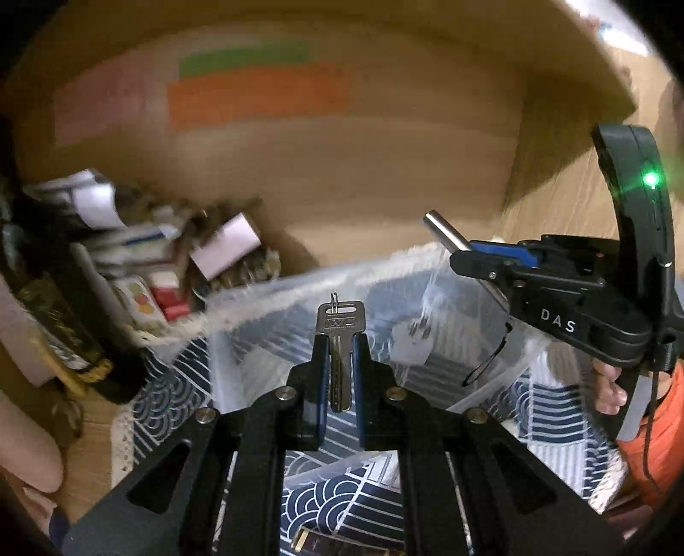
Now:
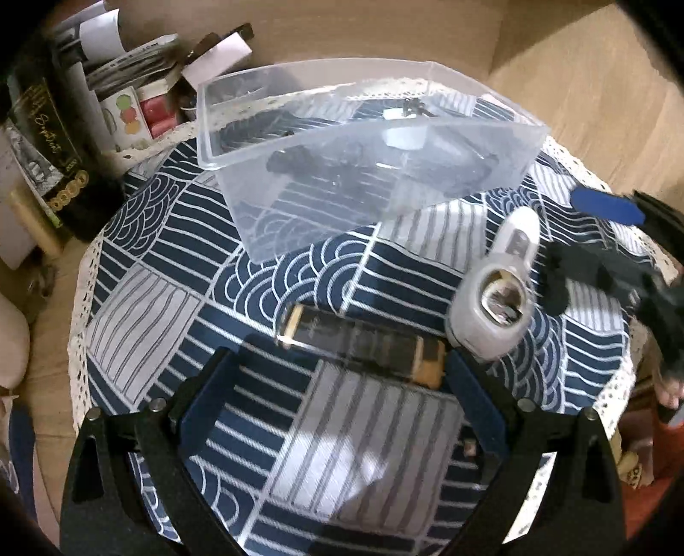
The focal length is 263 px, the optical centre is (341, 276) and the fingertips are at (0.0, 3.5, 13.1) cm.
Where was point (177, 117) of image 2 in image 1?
[189, 301]
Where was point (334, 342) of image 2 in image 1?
[329, 551]
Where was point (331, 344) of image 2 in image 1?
[327, 551]
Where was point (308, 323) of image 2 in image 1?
[312, 541]
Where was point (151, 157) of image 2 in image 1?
[167, 344]
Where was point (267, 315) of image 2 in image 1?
[283, 529]
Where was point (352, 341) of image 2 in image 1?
[340, 551]
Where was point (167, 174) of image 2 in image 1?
[186, 376]
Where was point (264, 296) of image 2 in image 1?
[280, 517]
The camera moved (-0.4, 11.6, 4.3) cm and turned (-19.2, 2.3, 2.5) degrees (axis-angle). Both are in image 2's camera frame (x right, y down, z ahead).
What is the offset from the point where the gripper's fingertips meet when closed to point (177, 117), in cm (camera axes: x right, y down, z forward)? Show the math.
Match in image 1: (189, 301)
Lens distortion: too large to triangulate
Estimated depth: about 19.0 cm
Right of the camera: about -16.6 cm
Down from the camera: about -16.0 cm
From the fingertips = (right, down, depth) - fingertips = (-16.6, -16.0, 19.0) - (0.0, 3.5, 13.1) = (-16.6, -19.5, 5.9) cm
Would closing now pinch that exact spot? no
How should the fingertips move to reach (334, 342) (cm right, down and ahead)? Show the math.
Match in image 1: (329, 551)
Lens distortion: too large to triangulate
Estimated depth: about 11.5 cm
Right of the camera = (x - centre x) * depth / focal length = (334 - 341) * 11.5 / 263 = -0.3 cm
Down from the camera = (y - centre y) * depth / focal length = (342 - 276) * 11.5 / 263 = 2.9 cm
From the fingertips = (right, down, depth) - fingertips = (-0.3, 2.9, 11.5) - (0.0, 3.5, 13.1) = (-0.3, -0.6, -1.6) cm
Would closing now pinch that exact spot? yes
